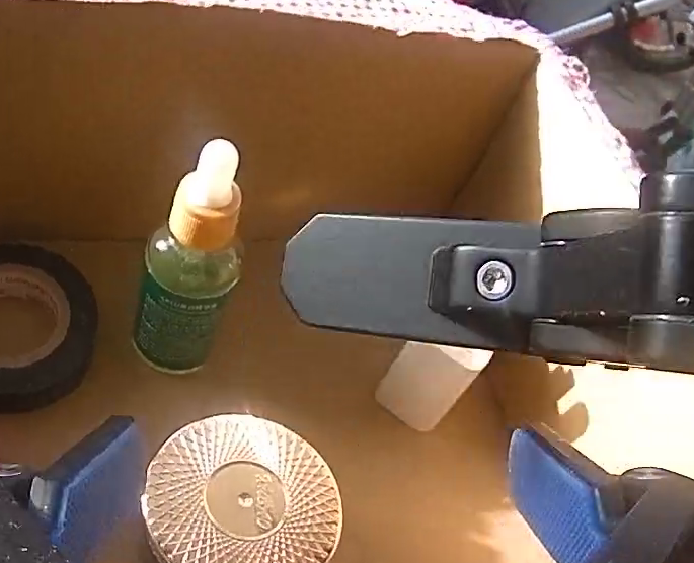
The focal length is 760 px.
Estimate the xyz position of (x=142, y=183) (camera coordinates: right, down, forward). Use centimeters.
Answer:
(-8.1, -3.8, 29.4)

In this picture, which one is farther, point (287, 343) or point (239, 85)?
point (287, 343)

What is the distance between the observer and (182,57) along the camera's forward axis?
0.254m

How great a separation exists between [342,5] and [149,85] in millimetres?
75

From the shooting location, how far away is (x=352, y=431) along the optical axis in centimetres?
29.7

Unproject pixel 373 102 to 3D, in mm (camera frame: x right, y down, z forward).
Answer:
(10, -70, 294)

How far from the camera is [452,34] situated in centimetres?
27.8

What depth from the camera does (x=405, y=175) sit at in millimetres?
333

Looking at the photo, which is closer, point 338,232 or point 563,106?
point 338,232

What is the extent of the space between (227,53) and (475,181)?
0.450 ft

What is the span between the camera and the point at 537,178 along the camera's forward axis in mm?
311

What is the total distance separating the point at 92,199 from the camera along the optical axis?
0.294m

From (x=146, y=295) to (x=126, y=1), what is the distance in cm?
10.3

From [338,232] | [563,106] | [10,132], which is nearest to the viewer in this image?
[338,232]

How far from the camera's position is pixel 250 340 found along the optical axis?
306mm

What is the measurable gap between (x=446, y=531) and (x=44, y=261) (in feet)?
0.611

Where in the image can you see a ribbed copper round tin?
(243,504)

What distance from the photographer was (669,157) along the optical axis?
46.77 inches
